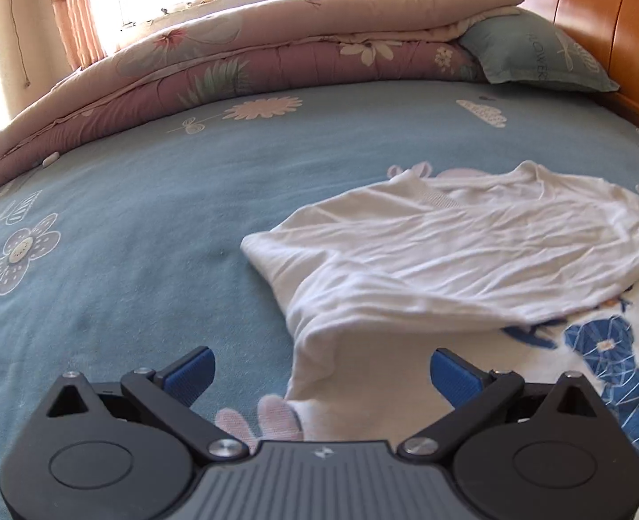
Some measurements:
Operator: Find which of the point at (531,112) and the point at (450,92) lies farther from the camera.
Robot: It would be the point at (450,92).
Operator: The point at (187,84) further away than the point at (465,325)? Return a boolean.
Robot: True
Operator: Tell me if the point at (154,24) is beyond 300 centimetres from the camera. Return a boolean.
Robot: False
